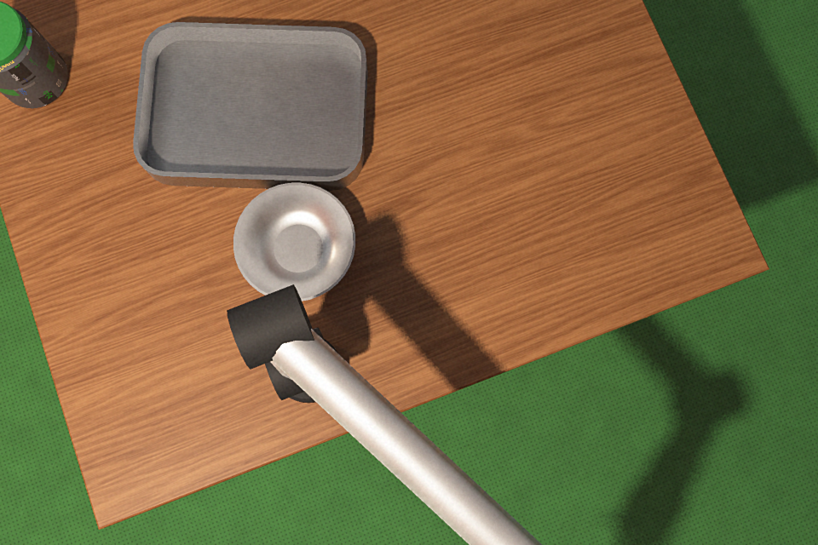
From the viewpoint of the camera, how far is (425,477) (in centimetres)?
81.2

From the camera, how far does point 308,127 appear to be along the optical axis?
1121 mm

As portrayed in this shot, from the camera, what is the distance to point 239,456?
1045mm

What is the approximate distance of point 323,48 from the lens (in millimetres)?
1142

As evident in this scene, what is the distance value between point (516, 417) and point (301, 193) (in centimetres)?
84.4

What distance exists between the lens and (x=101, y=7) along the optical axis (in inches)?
45.50

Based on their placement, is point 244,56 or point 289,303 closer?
point 289,303

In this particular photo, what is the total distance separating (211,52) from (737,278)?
746 mm

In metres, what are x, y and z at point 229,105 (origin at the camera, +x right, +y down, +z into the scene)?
(-0.236, -0.221, 1.127)

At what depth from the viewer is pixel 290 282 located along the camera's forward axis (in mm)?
1077

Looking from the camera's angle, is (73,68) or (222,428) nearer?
(222,428)

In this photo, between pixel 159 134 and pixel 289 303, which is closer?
pixel 289 303

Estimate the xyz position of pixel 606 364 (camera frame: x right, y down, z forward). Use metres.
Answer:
(0.405, 0.188, 1.756)

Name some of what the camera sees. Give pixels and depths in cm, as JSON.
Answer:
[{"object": "tray", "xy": [251, 106], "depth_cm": 112.7}]

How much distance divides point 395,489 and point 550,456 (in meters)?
0.318

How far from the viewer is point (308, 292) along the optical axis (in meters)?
1.057

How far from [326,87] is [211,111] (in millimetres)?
154

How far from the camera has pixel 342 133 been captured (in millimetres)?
1120
